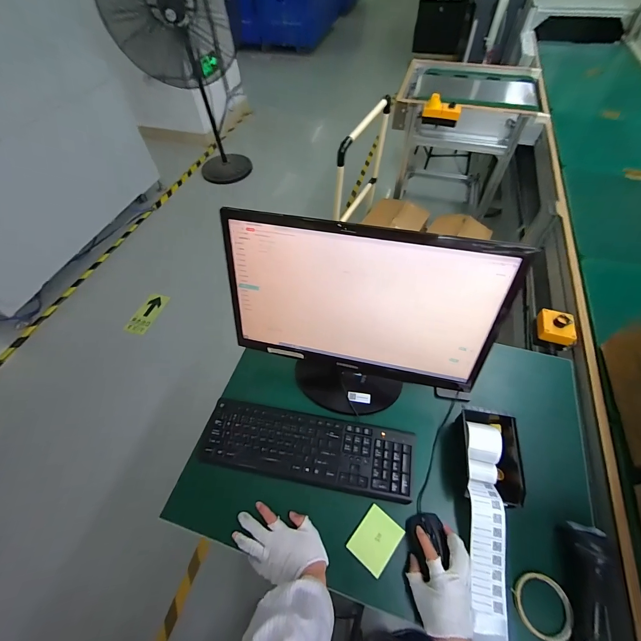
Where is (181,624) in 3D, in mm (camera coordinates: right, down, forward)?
(-494, 1084, 1129)

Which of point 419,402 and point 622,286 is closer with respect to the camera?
point 419,402

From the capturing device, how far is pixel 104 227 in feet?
7.692

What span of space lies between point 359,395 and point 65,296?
7.479ft

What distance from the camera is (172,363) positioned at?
102.43 inches

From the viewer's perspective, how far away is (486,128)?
1591mm

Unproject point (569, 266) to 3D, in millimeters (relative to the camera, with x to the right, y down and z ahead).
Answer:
(765, -166, 975)

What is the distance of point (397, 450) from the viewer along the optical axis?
66.8 cm

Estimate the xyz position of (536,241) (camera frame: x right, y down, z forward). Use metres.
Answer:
(0.836, -0.305, 1.227)

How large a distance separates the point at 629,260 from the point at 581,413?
4.577 ft

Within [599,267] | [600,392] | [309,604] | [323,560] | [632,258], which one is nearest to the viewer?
[309,604]

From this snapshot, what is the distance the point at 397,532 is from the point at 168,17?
2853 millimetres

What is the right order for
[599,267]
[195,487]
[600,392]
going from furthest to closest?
[599,267], [600,392], [195,487]

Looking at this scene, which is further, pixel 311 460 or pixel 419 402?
pixel 419 402

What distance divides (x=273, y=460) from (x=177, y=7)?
108.12 inches

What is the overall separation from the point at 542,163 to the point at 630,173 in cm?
32.5

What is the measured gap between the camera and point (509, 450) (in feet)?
2.133

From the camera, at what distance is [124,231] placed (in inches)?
95.96

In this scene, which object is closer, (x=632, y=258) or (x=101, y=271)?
(x=632, y=258)

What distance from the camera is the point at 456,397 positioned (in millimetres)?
749

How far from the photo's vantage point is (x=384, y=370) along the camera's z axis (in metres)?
0.790

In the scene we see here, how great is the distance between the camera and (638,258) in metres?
1.540

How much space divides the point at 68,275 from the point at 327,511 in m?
2.462
